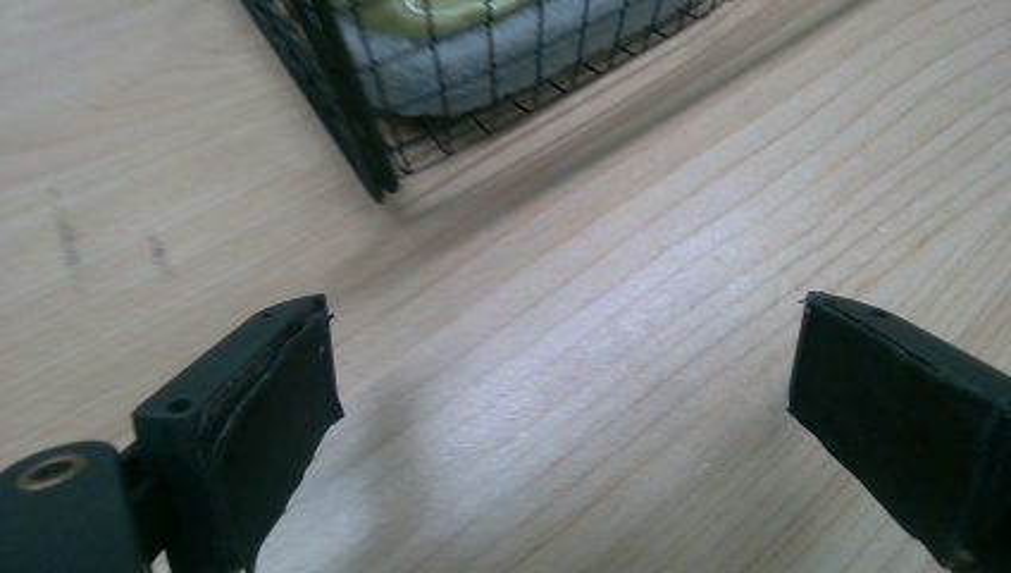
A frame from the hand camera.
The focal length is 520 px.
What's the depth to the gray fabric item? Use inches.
5.5 in
